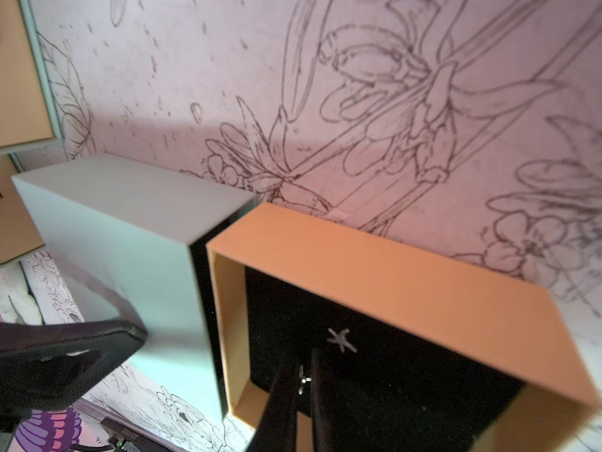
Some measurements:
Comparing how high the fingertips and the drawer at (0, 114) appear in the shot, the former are lower.
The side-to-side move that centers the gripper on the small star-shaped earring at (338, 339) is 1.1 centimeters right.
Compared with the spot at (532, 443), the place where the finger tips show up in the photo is higher.
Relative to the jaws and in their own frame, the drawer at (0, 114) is 13.7 centimeters left, 7.5 centimeters up and 5.9 centimeters forward.
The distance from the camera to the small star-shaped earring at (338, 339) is 8.3 centimeters.
